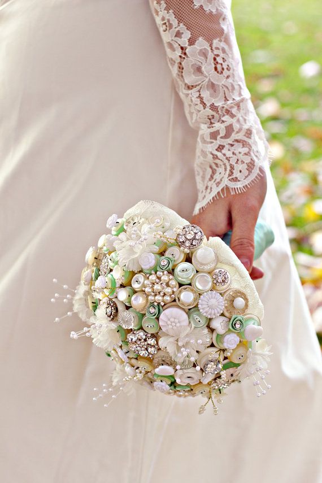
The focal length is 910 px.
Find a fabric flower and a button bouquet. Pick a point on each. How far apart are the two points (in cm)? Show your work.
Fabric flower: pixel (185, 342), depth ≈ 85.9 cm
Button bouquet: pixel (172, 308), depth ≈ 85.7 cm
Difference in the image plane ≈ 3.5 cm
Depth difference = 85.9 - 85.7 = 0.2 cm
Straight-line distance = sqrt(difference in the image plane^2 + depth difference^2) = sqrt(3.5^2 + 0.2^2) = 3.5 cm
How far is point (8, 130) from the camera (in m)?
1.03
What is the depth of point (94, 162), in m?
1.00
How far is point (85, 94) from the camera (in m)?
1.01
